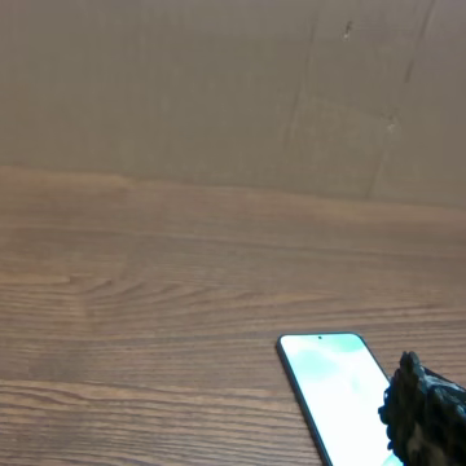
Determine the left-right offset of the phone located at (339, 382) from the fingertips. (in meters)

Right: 0.108 meters.

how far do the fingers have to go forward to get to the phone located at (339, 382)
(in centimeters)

About 16.2 centimeters.

